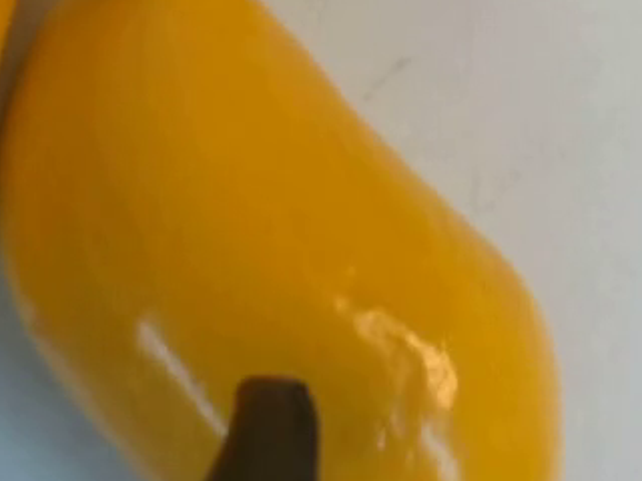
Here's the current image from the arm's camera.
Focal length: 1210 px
> What's the range from the camera to point (638,471) (cm)? Answer in JSON.
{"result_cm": 22.7}
> Where along the depth axis is the smaller fruit at (271,281), counting from the camera (cm)? Answer in JSON.
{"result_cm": 15.6}
> From the camera's point of view, which is nearer: point (584,305) or point (209,275)? Answer in JSON.
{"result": "point (209,275)"}
> What's the camera's distance to point (344,167) (cm)? Answer in JSON.
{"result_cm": 16.4}
> what is distance of point (25,243) to the camera
(in cm) Answer in JSON.
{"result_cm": 16.5}
> Find the depth of point (330,433). (in cm) Answer in JSON.
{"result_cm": 15.9}
> Tell me how far into the scene point (374,409) sits, measured from the camera. (in cm) Answer in JSON.
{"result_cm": 15.8}
